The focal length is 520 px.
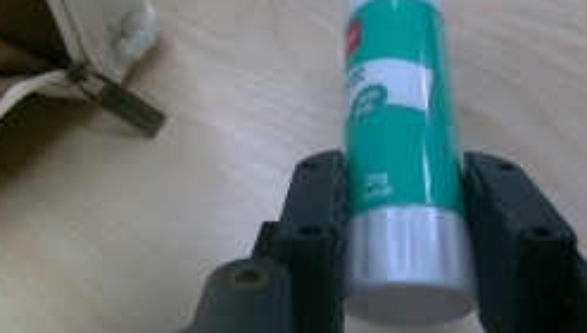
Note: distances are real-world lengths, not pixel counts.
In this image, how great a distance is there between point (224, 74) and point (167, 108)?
0.02 m

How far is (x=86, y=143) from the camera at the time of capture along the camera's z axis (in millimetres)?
185

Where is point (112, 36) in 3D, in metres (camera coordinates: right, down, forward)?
(-0.059, -0.043, 0.180)

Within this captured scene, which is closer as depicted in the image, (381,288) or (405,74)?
(381,288)

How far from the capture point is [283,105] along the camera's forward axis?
0.590 ft

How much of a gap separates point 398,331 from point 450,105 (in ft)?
0.21

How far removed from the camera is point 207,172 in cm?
17.2

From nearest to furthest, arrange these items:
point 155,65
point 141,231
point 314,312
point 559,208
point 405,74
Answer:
point 314,312 < point 405,74 < point 559,208 < point 141,231 < point 155,65

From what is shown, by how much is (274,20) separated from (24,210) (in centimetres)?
10.8

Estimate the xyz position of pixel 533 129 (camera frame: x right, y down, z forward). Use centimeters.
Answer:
(7.7, -1.2, 15.8)

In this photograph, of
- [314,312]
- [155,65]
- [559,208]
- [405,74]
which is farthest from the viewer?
[155,65]

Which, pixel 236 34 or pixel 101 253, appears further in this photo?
pixel 236 34

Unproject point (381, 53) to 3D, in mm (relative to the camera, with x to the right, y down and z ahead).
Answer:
(20, -25, 115)

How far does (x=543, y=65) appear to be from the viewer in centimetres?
16.9

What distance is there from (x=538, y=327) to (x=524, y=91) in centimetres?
11.4

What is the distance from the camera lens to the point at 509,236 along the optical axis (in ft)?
0.24

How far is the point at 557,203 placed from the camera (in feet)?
0.47

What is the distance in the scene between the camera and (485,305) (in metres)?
0.08

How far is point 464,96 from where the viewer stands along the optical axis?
0.17m

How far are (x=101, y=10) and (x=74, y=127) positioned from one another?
0.04m

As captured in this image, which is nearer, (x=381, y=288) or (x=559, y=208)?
(x=381, y=288)

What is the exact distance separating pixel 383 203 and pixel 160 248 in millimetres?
92

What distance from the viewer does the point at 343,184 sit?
0.308 feet
